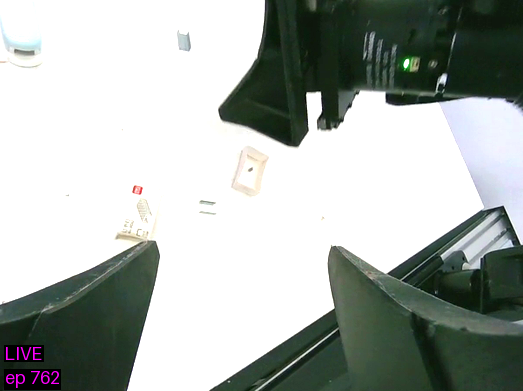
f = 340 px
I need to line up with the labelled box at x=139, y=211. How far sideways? Left: 99 mm
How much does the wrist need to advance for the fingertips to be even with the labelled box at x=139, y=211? Approximately 113 mm
